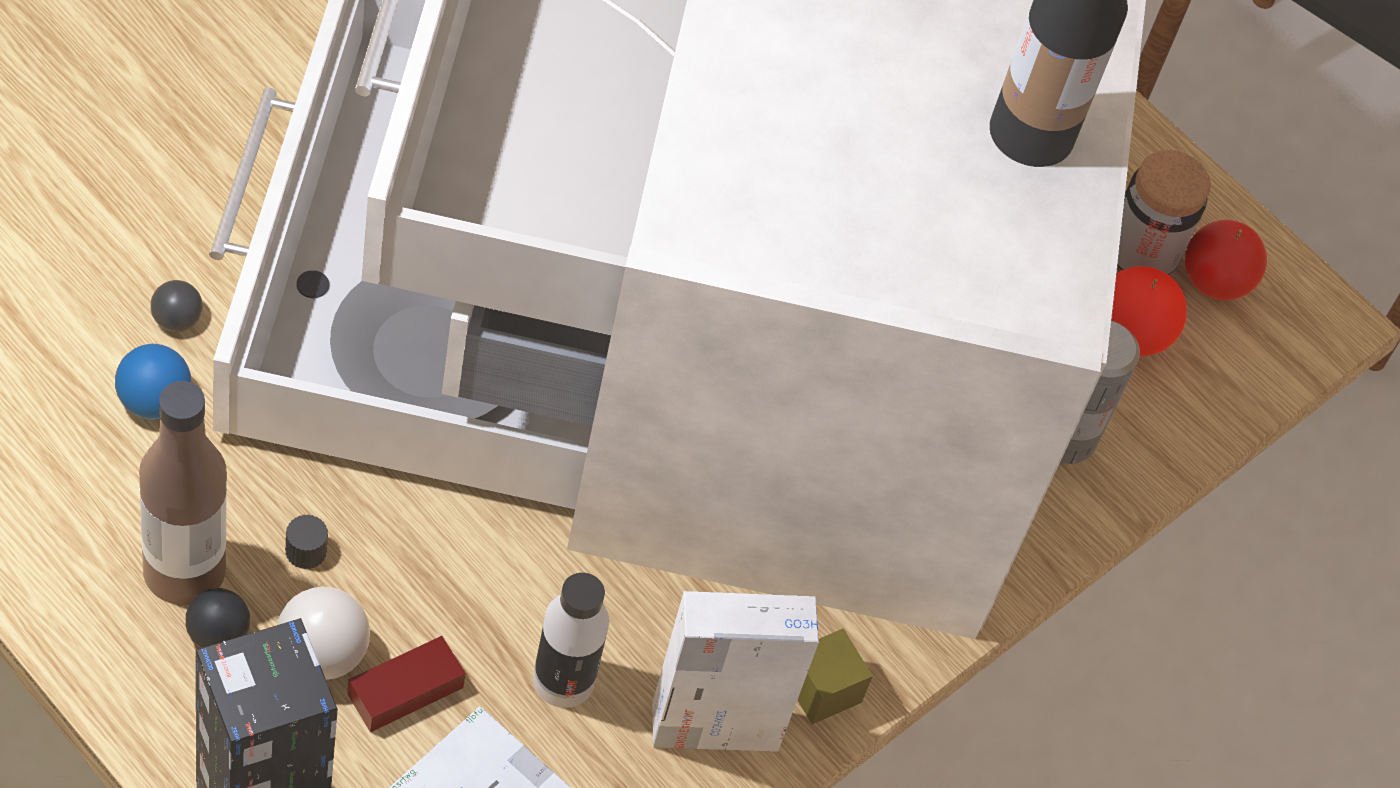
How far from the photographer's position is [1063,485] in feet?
7.484

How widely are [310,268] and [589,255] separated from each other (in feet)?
1.356

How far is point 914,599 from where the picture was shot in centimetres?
216.1

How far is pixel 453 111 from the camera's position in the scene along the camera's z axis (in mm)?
2074

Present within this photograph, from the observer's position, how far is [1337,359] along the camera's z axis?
2387 millimetres

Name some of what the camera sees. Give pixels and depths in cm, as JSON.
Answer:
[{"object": "coin", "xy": [312, 284], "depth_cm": 225.8}, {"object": "box", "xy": [734, 670], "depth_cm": 200.9}]

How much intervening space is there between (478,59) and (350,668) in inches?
17.63

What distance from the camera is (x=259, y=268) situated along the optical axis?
7.041ft

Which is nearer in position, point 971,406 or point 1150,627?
point 971,406

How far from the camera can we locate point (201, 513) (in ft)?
6.607

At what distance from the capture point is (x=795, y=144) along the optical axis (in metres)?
1.954

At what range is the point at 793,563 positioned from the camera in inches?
84.56

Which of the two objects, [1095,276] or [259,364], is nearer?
[1095,276]

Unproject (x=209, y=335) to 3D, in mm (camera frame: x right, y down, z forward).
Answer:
(-379, -45, 2244)

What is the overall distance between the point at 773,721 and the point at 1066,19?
553mm

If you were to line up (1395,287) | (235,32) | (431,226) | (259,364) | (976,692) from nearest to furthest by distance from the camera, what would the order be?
(431,226) < (259,364) < (235,32) < (976,692) < (1395,287)

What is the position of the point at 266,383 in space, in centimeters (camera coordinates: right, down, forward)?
(-31.6, -0.8, 211.5)

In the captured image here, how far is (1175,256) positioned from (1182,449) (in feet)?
0.553
